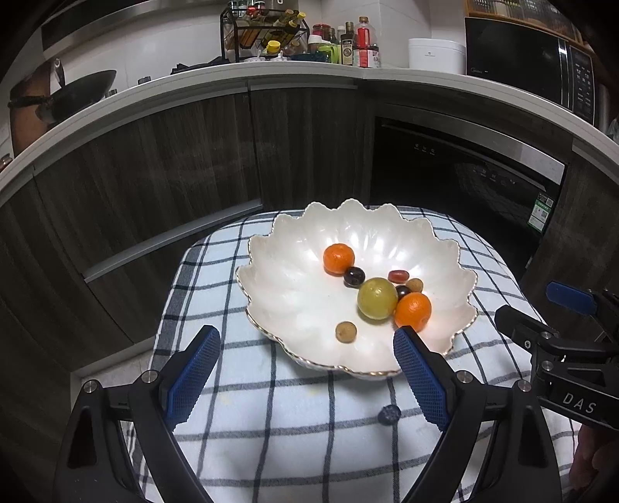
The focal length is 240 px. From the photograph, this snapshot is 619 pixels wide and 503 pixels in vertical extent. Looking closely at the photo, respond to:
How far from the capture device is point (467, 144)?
43.0 centimetres

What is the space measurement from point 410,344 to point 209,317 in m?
0.259

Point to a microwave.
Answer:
(530, 73)

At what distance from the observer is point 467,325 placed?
0.619ft

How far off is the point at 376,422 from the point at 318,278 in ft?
0.663

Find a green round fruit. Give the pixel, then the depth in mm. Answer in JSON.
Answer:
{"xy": [377, 298], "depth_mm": 245}

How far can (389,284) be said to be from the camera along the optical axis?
0.252m

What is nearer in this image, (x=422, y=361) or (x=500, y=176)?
(x=422, y=361)

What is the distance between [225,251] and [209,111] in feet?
1.149

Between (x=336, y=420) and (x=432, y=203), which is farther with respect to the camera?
(x=432, y=203)

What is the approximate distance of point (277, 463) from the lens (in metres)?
0.154

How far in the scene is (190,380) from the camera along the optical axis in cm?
7.4

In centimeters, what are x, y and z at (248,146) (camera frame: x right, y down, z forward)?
(-14.6, -30.2, 54.7)

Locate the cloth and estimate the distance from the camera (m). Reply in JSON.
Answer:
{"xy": [293, 425], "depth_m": 0.186}

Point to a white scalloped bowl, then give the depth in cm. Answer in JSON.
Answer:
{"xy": [293, 286], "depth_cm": 31.6}

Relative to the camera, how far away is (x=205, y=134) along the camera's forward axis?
0.467m

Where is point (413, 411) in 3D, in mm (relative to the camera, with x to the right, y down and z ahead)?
(107, 147, 185)

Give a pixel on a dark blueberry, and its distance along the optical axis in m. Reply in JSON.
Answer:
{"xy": [389, 413], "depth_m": 0.178}

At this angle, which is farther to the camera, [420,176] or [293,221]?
[420,176]

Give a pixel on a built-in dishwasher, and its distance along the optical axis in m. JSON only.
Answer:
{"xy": [464, 185], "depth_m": 0.493}

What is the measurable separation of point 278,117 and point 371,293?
527 mm

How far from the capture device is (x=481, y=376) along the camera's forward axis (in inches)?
7.72

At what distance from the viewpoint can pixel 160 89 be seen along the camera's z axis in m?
0.326
